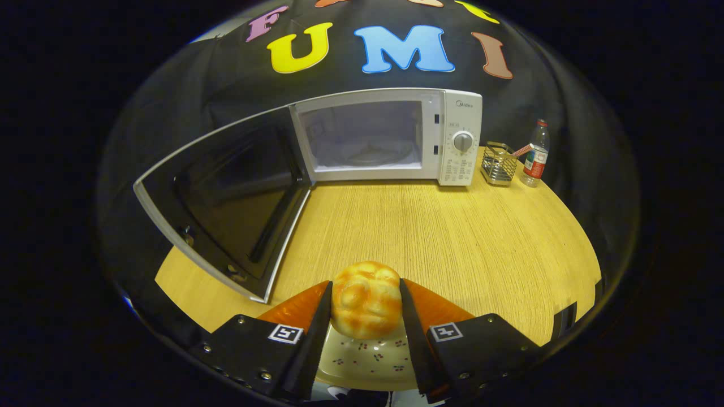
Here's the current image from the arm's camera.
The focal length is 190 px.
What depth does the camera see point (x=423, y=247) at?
About 27.1 centimetres
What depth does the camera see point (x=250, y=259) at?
About 20.3 centimetres
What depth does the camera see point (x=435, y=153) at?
About 34.1 centimetres
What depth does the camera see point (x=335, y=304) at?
About 11.6 centimetres
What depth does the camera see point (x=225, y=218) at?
About 17.0 centimetres
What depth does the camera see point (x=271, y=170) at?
About 28.0 centimetres
